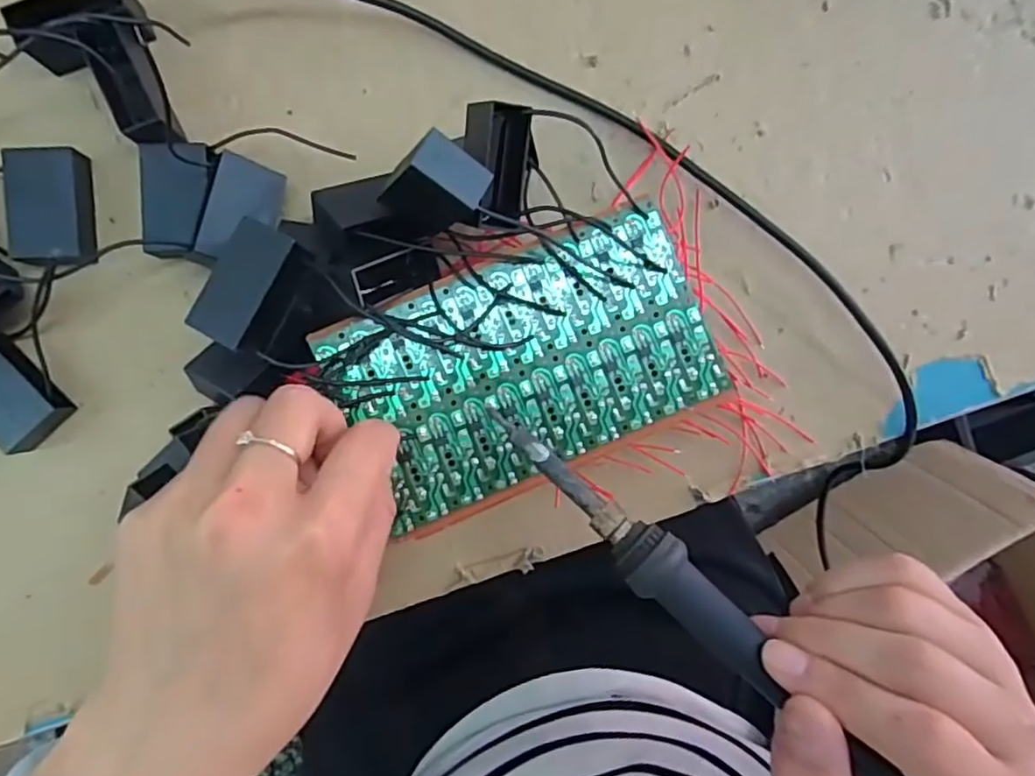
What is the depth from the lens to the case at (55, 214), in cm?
28.9
